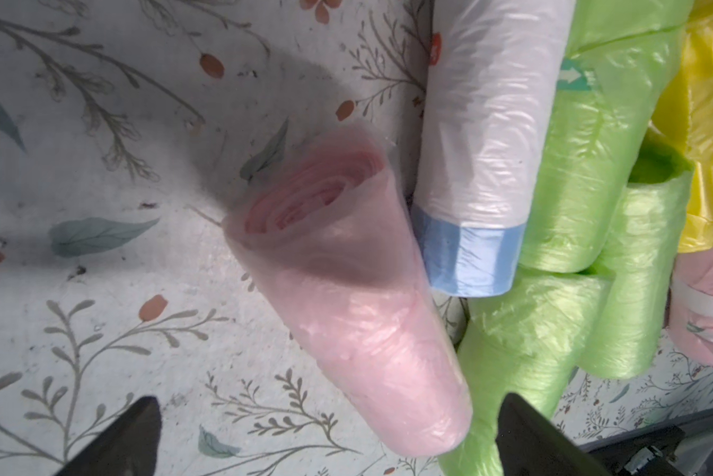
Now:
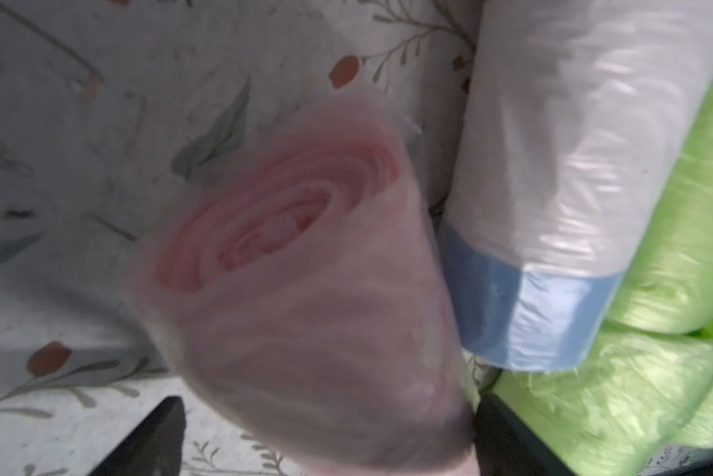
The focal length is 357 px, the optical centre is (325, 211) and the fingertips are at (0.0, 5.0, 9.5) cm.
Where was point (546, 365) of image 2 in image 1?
[483, 290]
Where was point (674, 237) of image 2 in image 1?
[557, 205]
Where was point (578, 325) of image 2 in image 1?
[500, 262]
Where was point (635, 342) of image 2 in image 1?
[546, 281]
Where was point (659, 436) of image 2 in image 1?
[571, 350]
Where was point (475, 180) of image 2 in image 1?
[429, 174]
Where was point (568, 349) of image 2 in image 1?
[497, 279]
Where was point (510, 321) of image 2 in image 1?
[457, 261]
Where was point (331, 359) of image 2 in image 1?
[349, 277]
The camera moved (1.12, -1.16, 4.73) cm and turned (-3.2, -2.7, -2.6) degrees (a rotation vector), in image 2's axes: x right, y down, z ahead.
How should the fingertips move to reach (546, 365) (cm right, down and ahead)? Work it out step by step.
Same point in image 1: (483, 290)
Lens distortion: small
With the camera's turn undone = (483, 290) rotated by (3.2, 2.7, 2.6) degrees = (498, 278)
Disparity in y = 278 - 365 = -87 px
Pixels from centre = 278 - 211 = 67 px
Depth = (focal length * move down - pixels from centre * move ahead) / disparity = (357 * (-1.16) - 67 * 4.73) / (-87) = (-414.12 - 316.91) / (-87) = -731.03 / (-87) = 8.4 cm
Right of the camera ≈ 5.2 cm
Down from the camera ≈ 3.4 cm
Offset = (right, down, depth) - fingertips = (5.2, 3.4, 8.4) - (0.0, 5.0, 9.5) = (5.2, -1.6, -1.1) cm
Between the fingers? no
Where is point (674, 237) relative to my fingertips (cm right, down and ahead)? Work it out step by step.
Same point in image 1: (557, 205)
Lens distortion: small
With the camera's turn undone = (557, 205) rotated by (3.2, 2.7, 2.6) degrees = (583, 196)
Disparity in x = 583 - 674 = -91 px
Pixels from centre = 583 - 325 = 258 px
Depth = (focal length * move right - pixels from centre * move ahead) / disparity = (357 * 1.12 - 258 * 4.73) / (-91) = (399.84 - 1220.34) / (-91) = -820.5 / (-91) = 9.0 cm
Right of the camera = (x - centre x) * depth / focal length = (674 - 325) * 9.0 / 357 = 8.8 cm
Down from the camera = (y - centre y) * depth / focal length = (237 - 211) * 9.0 / 357 = 0.7 cm
Offset = (right, down, depth) - fingertips = (8.8, 0.7, 9.0) - (0.0, 5.0, 9.5) = (8.8, -4.3, -0.5) cm
Between the fingers? no
